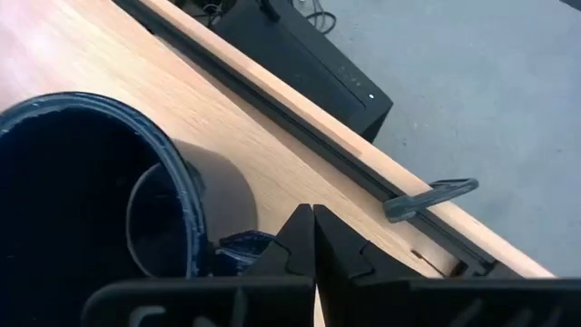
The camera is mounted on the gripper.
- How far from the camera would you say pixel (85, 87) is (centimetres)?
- 19.9 centimeters
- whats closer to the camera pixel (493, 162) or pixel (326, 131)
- pixel (326, 131)
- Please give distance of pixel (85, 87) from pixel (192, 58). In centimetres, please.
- 17.3 centimeters
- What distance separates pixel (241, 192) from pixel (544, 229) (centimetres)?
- 124.3 centimeters
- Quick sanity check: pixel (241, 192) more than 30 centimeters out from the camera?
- nope
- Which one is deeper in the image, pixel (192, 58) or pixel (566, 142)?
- pixel (566, 142)
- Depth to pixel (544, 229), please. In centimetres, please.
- 100.1 centimeters
